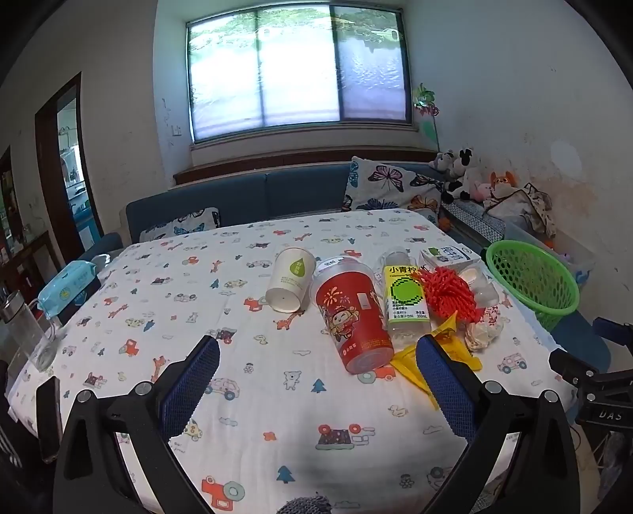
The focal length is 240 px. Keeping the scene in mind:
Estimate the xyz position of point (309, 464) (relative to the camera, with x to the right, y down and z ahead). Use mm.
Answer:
(-6, 179, 170)

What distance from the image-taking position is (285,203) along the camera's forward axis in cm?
140.3

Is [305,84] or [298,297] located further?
[305,84]

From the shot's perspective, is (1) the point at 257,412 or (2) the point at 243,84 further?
(2) the point at 243,84

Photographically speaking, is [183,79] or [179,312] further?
[183,79]

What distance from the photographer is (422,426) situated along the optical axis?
190mm

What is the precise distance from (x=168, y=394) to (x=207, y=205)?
1512 mm

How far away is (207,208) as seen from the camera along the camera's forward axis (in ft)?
4.434

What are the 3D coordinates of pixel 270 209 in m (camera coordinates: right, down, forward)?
(-0.273, -0.357, 1.412)

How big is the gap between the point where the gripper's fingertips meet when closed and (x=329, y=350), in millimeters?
176

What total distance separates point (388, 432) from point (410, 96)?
8.312ft

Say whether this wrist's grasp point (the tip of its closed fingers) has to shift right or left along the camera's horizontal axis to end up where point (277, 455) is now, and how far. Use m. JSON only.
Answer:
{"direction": "left", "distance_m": 0.036}

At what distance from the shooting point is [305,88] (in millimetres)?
1714

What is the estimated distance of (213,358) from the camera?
0.335 feet

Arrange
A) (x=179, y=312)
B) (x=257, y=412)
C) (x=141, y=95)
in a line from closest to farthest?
(x=257, y=412)
(x=179, y=312)
(x=141, y=95)

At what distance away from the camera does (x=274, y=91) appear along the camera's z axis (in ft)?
5.590

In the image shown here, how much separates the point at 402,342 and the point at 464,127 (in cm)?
165.4

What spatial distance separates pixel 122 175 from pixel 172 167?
417 millimetres

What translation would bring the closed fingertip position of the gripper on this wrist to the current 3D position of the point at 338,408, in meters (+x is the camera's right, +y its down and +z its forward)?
(0.024, 0.110, 0.092)

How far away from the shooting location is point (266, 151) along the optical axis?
1881mm

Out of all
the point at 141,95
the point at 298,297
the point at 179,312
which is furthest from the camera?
the point at 141,95

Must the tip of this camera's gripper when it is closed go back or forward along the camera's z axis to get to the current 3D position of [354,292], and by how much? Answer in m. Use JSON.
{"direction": "forward", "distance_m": 0.143}

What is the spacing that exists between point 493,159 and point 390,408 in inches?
59.54

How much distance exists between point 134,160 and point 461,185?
2211mm

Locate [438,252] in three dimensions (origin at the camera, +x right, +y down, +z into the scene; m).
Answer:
(0.222, -0.030, 0.400)

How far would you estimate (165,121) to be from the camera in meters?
1.290

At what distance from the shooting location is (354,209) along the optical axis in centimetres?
133.3
